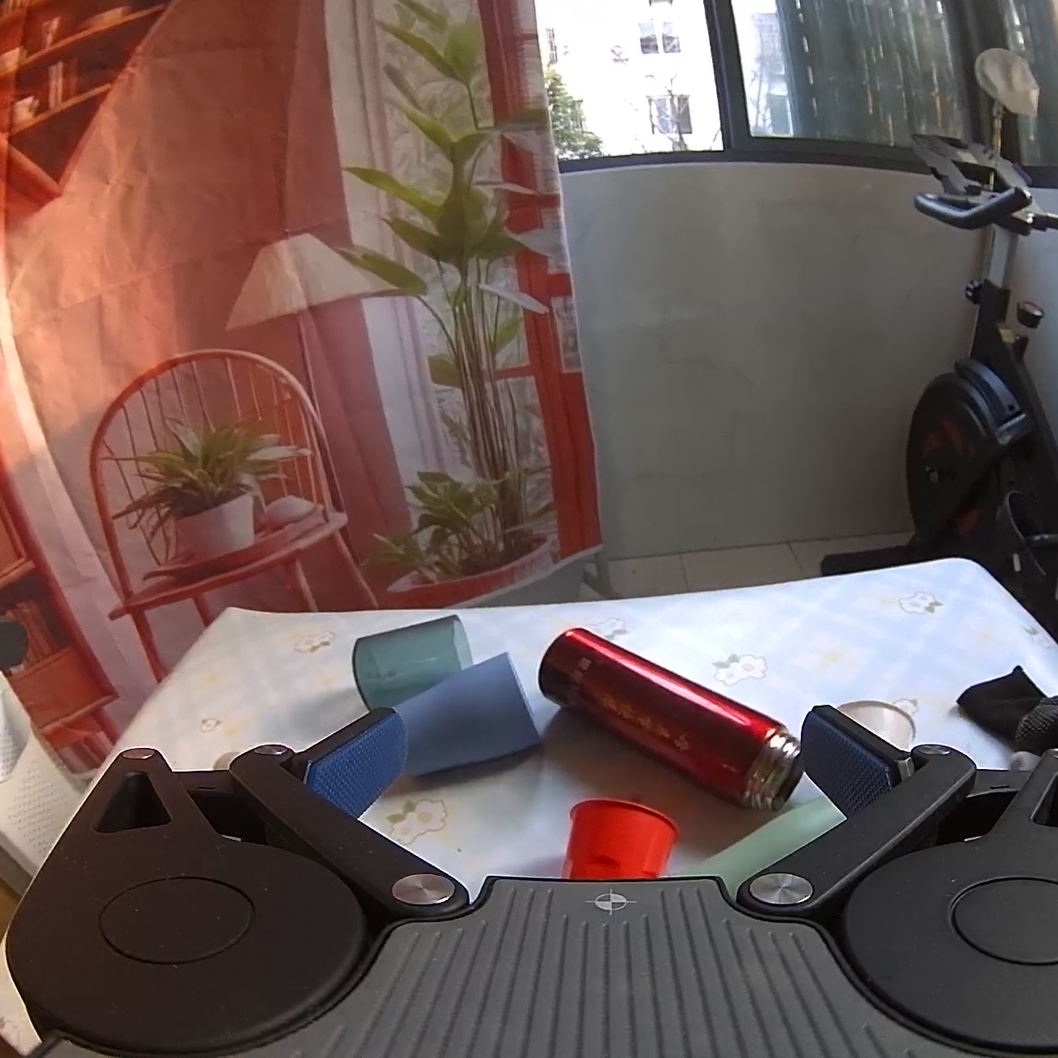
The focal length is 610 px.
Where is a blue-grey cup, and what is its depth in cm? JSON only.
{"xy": [475, 718], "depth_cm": 39.8}
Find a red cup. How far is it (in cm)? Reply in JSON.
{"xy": [615, 839], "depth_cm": 30.6}
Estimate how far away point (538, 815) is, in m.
0.390
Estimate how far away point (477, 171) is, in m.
0.848
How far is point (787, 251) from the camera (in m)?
1.242
